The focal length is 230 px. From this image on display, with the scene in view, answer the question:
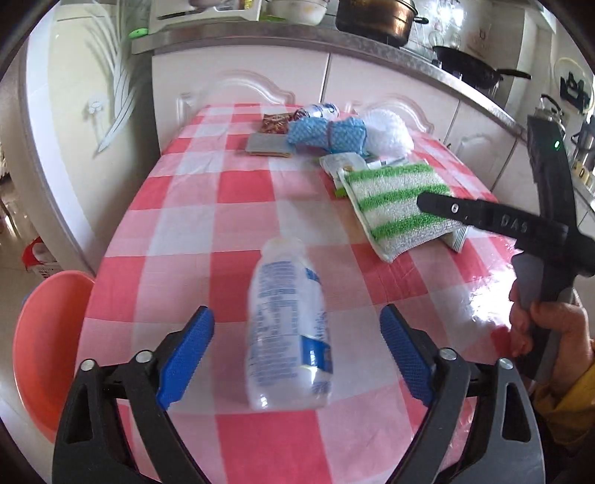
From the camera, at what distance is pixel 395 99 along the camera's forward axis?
456 mm

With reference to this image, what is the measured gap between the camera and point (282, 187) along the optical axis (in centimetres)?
22.7

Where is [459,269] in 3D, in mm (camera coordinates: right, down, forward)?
(160, 24, 187)

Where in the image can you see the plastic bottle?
(288, 328)

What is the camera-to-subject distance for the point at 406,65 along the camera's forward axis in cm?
36.2

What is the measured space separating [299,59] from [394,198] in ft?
1.352

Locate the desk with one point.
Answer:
(480, 295)

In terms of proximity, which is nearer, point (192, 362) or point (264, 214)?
point (192, 362)

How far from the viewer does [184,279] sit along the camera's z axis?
0.474 feet

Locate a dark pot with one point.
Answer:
[374, 16]

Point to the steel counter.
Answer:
[298,36]

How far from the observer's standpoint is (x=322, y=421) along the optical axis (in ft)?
0.323

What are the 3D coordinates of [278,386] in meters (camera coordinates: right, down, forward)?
(-0.008, 0.055, 0.077)

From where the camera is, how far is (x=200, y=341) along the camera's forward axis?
0.303 feet

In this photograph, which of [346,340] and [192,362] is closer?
[192,362]

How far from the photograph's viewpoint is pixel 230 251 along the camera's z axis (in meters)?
0.166

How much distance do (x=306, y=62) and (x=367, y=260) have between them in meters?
0.458

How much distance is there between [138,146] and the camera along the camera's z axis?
1.574 ft

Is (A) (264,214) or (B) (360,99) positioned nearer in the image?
(A) (264,214)

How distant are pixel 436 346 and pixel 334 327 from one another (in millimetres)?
74

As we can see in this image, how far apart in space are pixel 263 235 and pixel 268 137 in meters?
0.179
